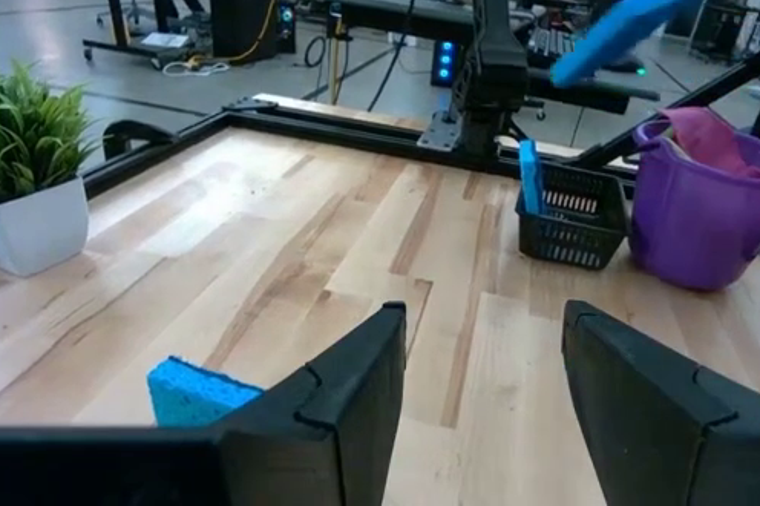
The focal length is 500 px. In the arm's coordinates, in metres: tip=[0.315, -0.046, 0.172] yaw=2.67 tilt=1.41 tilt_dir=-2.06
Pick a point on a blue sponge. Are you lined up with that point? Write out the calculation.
Blue sponge: at (196, 396)
Spot straight below the gripper: below the picture
Offset right in the picture ≈ -0.113 m
Offset up in the picture ≈ 0.083 m
Picture right, in the arm's axes = (cos(yaw), sin(yaw)) = (cos(2.67), sin(2.67)) = (-0.891, 0.454)
Picture up, in the arm's axes = (-sin(yaw), cos(yaw)) = (-0.454, -0.891)
Move = offset right × picture right + offset up × picture up = -0.113 × (-0.891, 0.454) + 0.083 × (-0.454, -0.891) = (0.063, -0.125) m
Target = tip + move = (0.315, -0.046) + (0.063, -0.125) = (0.378, -0.171) m
Distance to move = √(0.063² + (-0.125)²) = 0.140 m
Lined up (within 0.02 m)? 0.140 ≥ 0.02, so no
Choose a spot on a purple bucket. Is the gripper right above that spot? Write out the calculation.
Purple bucket: at (707, 216)
Spot straight below the gripper: below the picture
Offset right in the picture ≈ 0.236 m
Offset up in the picture ≈ 0.305 m
Picture right, in the arm's axes = (cos(yaw), sin(yaw)) = (cos(2.67), sin(2.67)) = (-0.891, 0.454)
Picture up, in the arm's axes = (-sin(yaw), cos(yaw)) = (-0.454, -0.891)
Move = offset right × picture right + offset up × picture up = 0.236 × (-0.891, 0.454) + 0.305 × (-0.454, -0.891) = (-0.349, -0.165) m
Target = tip + move = (0.315, -0.046) + (-0.349, -0.165) = (-0.034, -0.211) m
Distance to move = √((-0.349)² + (-0.165)²) = 0.386 m
Lined up (within 0.02 m)? 0.386 ≥ 0.02, so no
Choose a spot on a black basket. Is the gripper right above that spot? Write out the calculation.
Black basket: at (573, 236)
Spot straight below the gripper: below the picture
Offset right in the picture ≈ 0.136 m
Offset up in the picture ≈ 0.338 m
Picture right, in the arm's axes = (cos(yaw), sin(yaw)) = (cos(2.67), sin(2.67)) = (-0.891, 0.454)
Picture up, in the arm's axes = (-sin(yaw), cos(yaw)) = (-0.454, -0.891)
Move = offset right × picture right + offset up × picture up = 0.136 × (-0.891, 0.454) + 0.338 × (-0.454, -0.891) = (-0.275, -0.239) m
Target = tip + move = (0.315, -0.046) + (-0.275, -0.239) = (0.040, -0.285) m
Distance to move = √((-0.275)² + (-0.239)²) = 0.364 m
Lined up (within 0.02 m)? 0.364 ≥ 0.02, so no
